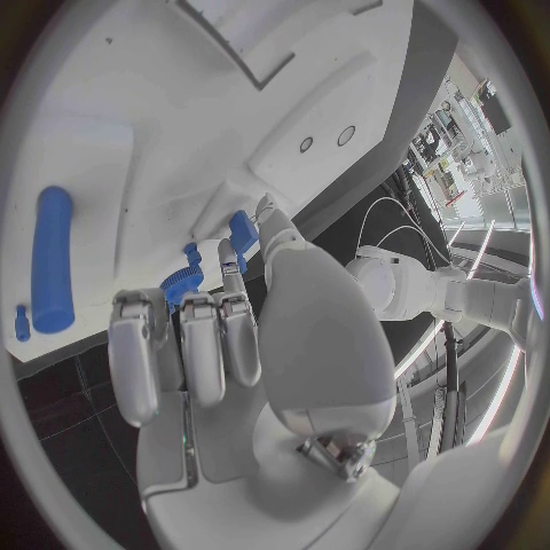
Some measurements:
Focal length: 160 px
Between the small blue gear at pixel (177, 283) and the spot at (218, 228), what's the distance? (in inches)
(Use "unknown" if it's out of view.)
3.0 inches
